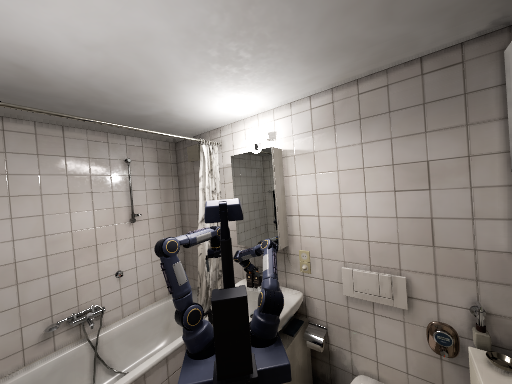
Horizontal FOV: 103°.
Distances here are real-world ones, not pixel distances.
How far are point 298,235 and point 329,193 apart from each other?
39.8 centimetres

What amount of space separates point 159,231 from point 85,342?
3.347 feet

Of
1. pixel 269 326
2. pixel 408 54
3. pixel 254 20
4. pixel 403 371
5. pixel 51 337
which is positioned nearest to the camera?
pixel 254 20

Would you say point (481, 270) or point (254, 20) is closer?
point (254, 20)

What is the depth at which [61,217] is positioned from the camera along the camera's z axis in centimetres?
159.5

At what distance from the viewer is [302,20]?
0.78m

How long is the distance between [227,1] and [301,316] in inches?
73.57

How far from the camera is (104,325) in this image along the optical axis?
177.8cm

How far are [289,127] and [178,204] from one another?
160.1 centimetres

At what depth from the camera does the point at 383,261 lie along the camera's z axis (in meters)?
1.22

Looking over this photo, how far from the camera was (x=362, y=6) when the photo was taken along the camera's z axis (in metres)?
0.73

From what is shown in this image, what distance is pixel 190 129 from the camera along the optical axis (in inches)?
77.66

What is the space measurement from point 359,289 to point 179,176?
209.0cm

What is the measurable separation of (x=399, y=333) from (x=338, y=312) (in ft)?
1.12

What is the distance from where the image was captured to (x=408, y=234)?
3.744 feet

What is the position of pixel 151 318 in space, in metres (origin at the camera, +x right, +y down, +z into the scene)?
(-1.035, 1.253, 2.010)

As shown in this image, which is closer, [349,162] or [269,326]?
[269,326]

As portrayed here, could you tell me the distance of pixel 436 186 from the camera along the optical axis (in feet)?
3.48

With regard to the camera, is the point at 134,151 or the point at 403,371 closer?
the point at 403,371

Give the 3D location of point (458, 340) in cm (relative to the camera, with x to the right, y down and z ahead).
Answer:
(103.3, 75.7, 103.5)

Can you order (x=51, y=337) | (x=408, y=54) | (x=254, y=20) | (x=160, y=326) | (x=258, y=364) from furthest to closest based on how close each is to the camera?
(x=160, y=326), (x=51, y=337), (x=408, y=54), (x=258, y=364), (x=254, y=20)

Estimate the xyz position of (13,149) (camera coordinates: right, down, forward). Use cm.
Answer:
(-169.4, -29.7, 141.7)

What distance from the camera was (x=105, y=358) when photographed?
1689 mm
